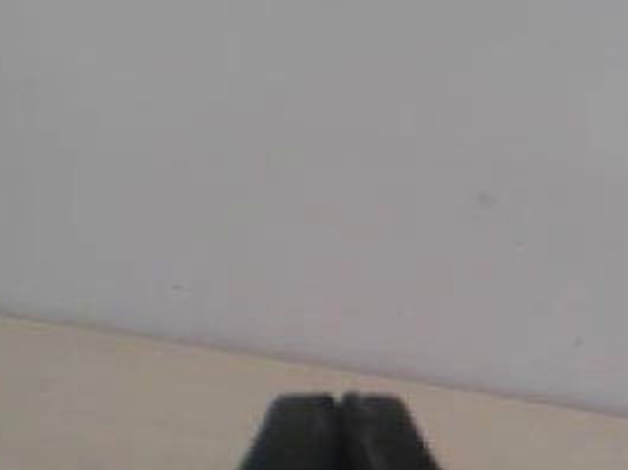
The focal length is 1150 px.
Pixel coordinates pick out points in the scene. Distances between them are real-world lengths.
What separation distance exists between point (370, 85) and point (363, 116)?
19 millimetres

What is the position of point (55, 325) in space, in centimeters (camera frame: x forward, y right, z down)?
(71.8, -15.8, 5.5)

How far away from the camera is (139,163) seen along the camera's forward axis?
0.680 metres

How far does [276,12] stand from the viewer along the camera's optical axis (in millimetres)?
641

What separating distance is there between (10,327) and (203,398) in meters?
0.132

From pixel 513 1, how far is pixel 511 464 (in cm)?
25.9

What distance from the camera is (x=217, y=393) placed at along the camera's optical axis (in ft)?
2.205

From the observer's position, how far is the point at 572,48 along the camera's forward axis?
2.119ft

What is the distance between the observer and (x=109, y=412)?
0.631 m

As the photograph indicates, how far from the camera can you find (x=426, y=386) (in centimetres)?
73.1

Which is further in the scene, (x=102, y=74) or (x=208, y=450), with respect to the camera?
(x=102, y=74)

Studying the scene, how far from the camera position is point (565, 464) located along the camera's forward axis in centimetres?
66.8

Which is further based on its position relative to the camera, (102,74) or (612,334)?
(612,334)

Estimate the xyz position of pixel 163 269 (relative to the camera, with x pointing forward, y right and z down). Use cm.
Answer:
(70.8, -9.2, 2.1)

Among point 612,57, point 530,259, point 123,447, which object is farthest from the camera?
point 530,259

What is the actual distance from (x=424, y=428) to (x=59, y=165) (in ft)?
0.861

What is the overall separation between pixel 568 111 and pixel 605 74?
0.030 m

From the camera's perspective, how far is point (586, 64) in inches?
25.60

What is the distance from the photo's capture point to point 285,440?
0.104 m

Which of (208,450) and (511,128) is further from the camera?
(511,128)

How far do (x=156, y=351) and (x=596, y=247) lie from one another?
0.897 feet

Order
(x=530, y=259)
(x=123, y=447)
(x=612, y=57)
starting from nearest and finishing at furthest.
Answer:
1. (x=123, y=447)
2. (x=612, y=57)
3. (x=530, y=259)

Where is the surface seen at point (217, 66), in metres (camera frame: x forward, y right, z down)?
(0.655, -0.055, -0.096)
